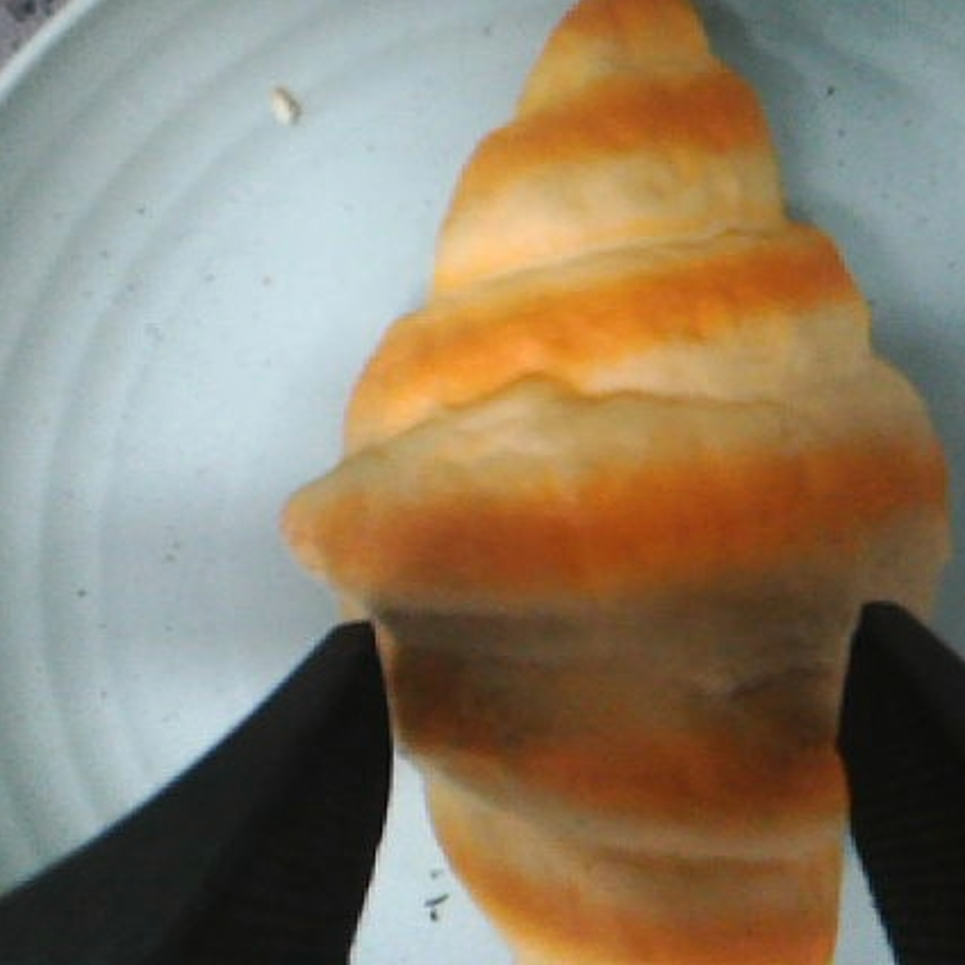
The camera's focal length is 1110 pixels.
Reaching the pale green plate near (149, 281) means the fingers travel 7 centimetres to the left, 3 centimetres up and 5 centimetres forward.
